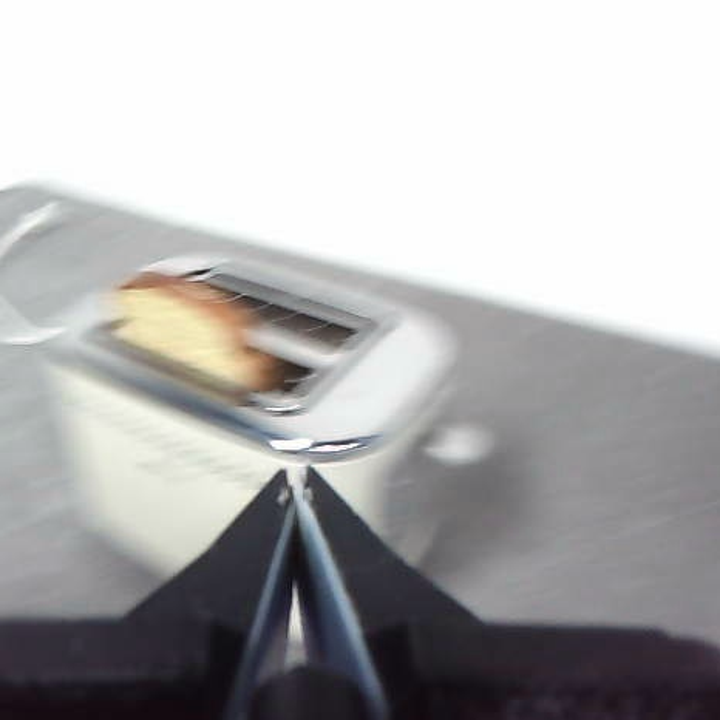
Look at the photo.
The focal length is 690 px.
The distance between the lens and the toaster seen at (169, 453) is 42.0 cm.
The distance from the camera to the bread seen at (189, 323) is 40.0 cm.
